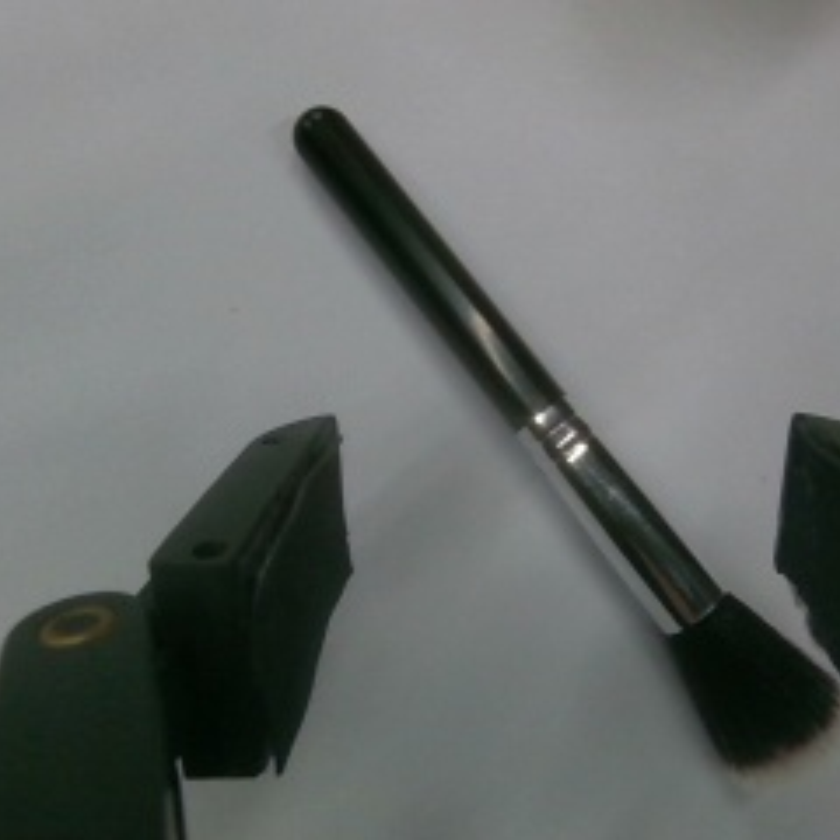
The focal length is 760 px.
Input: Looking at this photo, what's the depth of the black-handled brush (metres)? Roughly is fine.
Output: 0.13 meters.
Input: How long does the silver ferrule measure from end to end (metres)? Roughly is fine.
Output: 0.05 meters.
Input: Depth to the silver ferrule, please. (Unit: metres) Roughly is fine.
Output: 0.14 meters.
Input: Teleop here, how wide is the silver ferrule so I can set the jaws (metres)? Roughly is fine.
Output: 0.01 meters.
